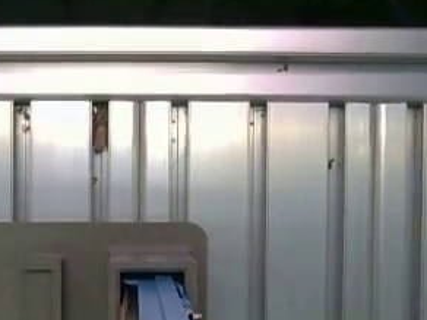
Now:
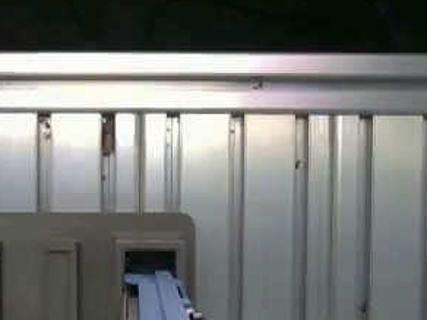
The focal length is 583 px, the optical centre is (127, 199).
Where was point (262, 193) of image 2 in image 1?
[288, 198]
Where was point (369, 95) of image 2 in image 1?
[418, 79]
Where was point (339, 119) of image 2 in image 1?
[382, 107]
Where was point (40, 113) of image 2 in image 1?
[17, 100]
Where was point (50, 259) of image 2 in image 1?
[29, 280]
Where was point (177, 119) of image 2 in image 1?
[184, 108]
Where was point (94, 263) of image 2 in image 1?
[82, 285]
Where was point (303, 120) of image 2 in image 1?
[338, 109]
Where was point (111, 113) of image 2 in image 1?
[104, 100]
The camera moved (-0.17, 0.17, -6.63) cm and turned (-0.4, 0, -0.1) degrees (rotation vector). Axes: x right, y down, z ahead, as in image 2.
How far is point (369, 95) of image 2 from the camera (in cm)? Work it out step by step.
Match in image 1: (418, 79)
Lens distortion: small
Corrected for the turn = (418, 79) rotated by (0.4, 0, 0.1) degrees = (419, 75)
Shift in x = 419 - 369 = 50 px
Pixels from centre = 419 - 127 = 292 px
Depth = (focal length × move right - pixels from centre × move ahead) / shift = (583 × (-0.17) - 292 × (-6.63)) / 50 = (-99.11 - (-1935.96)) / 50 = 1836.85 / 50 = 36.7 cm
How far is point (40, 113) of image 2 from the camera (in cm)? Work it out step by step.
Match in image 1: (17, 100)
Lens distortion: small
Corrected for the turn = (17, 100) rotated by (0.4, 0, 0.1) degrees = (17, 96)
Shift in x = 17 - 40 = -23 px
Pixels from centre = 17 - 127 = -110 px
Depth = (focal length × move right - pixels from centre × move ahead) / shift = (583 × (-0.17) - (-110) × (-6.63)) / (-23) = (-99.11 - 729.3) / (-23) = -828.41 / (-23) = 36.0 cm
